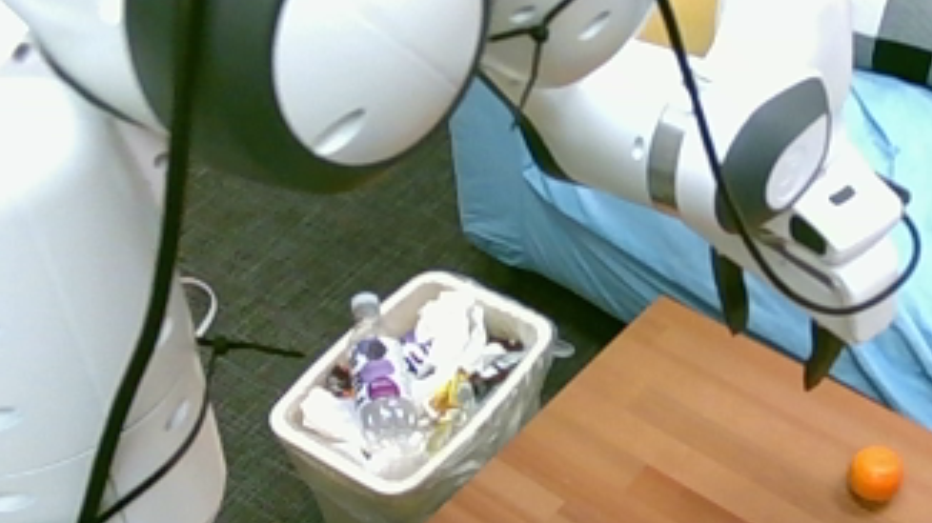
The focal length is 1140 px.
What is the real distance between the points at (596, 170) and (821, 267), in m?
0.190
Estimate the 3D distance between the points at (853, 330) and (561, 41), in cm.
39.9
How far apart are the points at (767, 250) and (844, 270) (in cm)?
8.9
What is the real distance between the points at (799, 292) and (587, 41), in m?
0.398
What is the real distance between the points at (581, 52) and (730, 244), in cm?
41.1
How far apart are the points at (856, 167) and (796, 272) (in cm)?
9.0
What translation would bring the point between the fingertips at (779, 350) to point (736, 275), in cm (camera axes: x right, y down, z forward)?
-3.9, -5.9, -2.5
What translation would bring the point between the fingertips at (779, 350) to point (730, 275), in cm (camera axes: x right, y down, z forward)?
-4.3, -6.0, -2.1
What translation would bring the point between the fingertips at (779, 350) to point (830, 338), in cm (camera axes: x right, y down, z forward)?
2.4, -0.8, -8.1
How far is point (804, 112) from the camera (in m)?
0.662
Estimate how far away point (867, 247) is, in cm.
76.6
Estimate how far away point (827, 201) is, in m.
0.755
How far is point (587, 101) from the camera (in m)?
0.691
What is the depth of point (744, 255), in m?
0.867
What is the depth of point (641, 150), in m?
0.676
